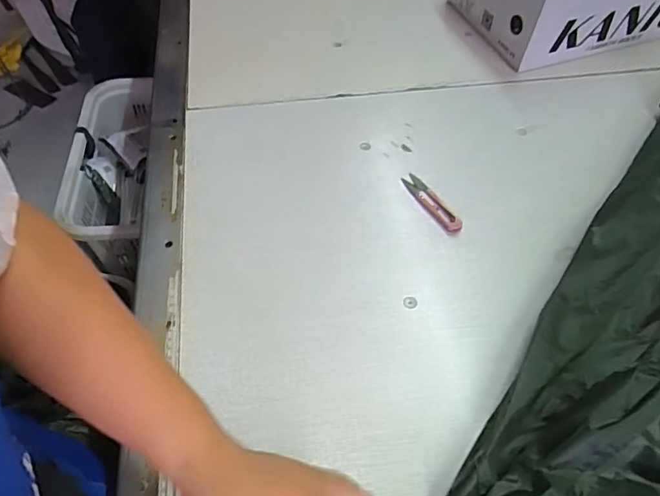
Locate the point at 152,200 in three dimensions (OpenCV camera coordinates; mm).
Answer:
(-212, -56, 591)

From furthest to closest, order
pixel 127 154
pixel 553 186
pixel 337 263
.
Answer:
pixel 127 154 > pixel 553 186 > pixel 337 263

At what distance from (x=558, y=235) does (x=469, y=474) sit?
1.040 feet

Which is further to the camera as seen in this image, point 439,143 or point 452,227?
point 439,143

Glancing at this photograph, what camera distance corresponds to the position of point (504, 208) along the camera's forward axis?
2.046 ft

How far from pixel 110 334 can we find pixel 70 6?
5.564 feet

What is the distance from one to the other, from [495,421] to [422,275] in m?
0.174

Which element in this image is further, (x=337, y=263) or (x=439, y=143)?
(x=439, y=143)

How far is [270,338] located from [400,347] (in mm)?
131

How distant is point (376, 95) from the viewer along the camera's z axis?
76.7 centimetres

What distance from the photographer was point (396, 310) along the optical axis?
1.729ft

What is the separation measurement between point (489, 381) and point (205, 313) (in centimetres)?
29.2

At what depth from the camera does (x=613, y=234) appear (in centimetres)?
56.8

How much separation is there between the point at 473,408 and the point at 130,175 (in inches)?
42.94

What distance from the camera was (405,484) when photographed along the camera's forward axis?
16.66 inches

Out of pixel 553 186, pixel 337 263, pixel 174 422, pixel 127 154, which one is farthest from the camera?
pixel 127 154

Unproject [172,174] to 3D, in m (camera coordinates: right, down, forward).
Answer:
(-0.202, -0.094, 0.636)

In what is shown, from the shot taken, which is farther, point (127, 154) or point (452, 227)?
point (127, 154)

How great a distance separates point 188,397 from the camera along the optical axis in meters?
0.335

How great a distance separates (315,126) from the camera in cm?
70.1

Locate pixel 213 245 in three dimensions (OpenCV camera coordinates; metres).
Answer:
(-0.136, -0.003, 0.579)

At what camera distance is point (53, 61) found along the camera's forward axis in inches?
78.84

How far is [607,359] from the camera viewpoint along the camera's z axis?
0.490 metres
